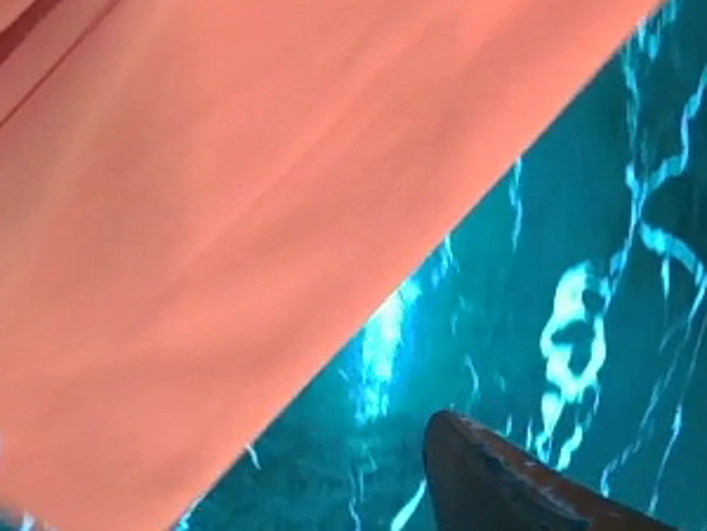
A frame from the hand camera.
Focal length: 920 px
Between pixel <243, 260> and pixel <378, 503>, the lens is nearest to pixel <243, 260>.
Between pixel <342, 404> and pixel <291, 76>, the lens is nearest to pixel <291, 76>.
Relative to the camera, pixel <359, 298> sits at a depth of 25.2 cm.
